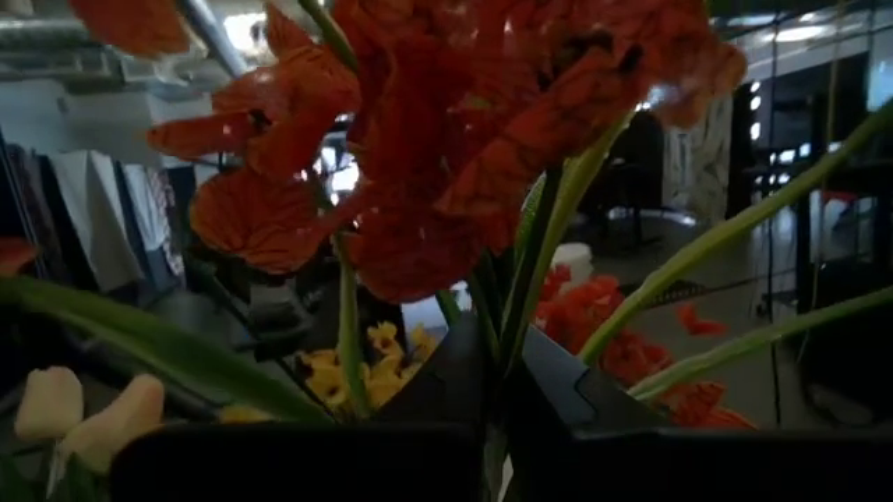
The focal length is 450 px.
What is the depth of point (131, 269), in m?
4.076
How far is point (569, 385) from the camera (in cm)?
6.9
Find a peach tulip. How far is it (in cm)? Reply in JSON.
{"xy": [50, 406], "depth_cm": 28.8}
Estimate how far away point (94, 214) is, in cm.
373.7
